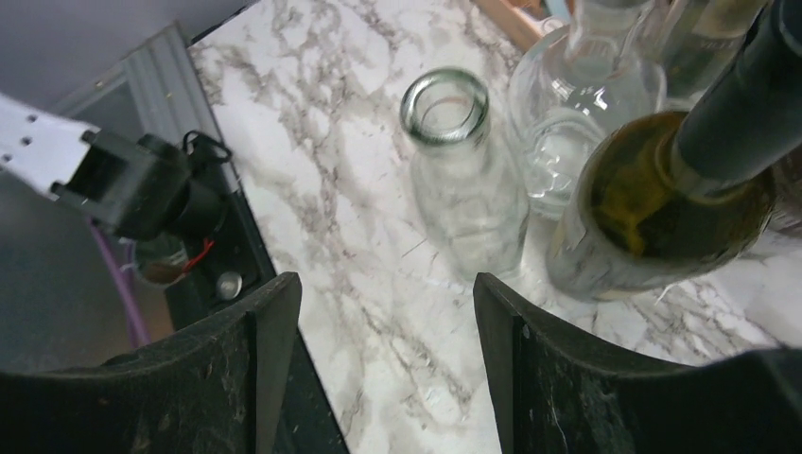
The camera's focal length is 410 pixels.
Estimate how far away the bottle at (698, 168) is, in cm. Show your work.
Real span ≈ 6.3 cm
Endpoints: (654, 114), (756, 239)
Apparent span = √((756 − 654)² + (239 − 114)²) = 161 px
Distance = focal length × real span / apparent span = 410 × 6.3 / 161 = 16.0 cm
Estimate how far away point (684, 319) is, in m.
0.325
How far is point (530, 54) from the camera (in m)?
0.257
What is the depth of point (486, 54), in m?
0.426
